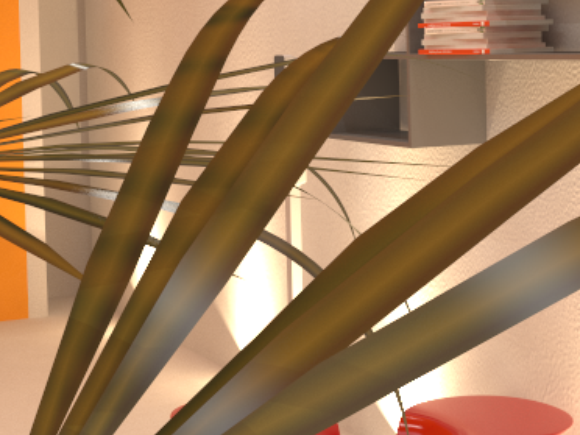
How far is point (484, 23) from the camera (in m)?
3.672
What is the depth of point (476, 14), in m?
3.683
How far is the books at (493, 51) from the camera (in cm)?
368.2
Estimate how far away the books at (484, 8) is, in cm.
368.2
